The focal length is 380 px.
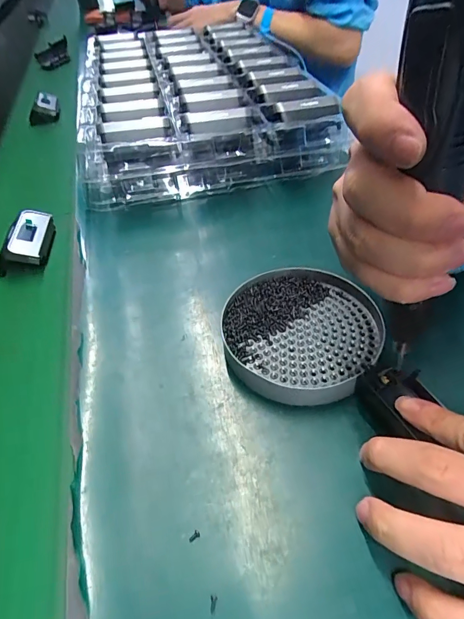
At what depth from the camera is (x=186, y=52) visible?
589 millimetres

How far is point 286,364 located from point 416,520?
0.117 metres

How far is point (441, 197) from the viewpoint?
0.553 ft

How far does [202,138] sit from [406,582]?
380mm

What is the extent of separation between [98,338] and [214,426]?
11.8 cm

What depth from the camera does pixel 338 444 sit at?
23.4 cm

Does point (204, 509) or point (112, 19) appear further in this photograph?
point (112, 19)

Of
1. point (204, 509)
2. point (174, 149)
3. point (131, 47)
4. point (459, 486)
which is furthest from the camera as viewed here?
point (131, 47)

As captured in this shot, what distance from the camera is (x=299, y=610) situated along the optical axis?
182 millimetres

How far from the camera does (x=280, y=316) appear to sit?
0.294 metres

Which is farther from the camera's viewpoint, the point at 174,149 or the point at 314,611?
the point at 174,149

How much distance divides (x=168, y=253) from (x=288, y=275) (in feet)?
0.429

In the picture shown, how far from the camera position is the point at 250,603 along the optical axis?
18.4 centimetres

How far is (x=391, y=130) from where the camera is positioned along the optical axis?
0.154m

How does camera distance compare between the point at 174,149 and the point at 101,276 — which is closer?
the point at 101,276

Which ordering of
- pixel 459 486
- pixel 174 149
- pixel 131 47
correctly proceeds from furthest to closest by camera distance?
pixel 131 47
pixel 174 149
pixel 459 486

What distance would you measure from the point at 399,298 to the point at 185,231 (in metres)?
0.267

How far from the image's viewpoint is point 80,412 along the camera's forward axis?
253mm

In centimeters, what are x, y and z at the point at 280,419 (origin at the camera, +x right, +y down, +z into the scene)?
(3.2, 7.1, 24.8)

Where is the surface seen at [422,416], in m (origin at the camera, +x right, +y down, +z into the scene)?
(0.112, 0.063, 0.226)

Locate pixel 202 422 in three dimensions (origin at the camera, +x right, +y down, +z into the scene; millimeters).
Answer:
(-19, 73, 249)

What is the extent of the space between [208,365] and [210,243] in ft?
0.514

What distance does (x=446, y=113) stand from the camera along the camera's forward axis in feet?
0.507
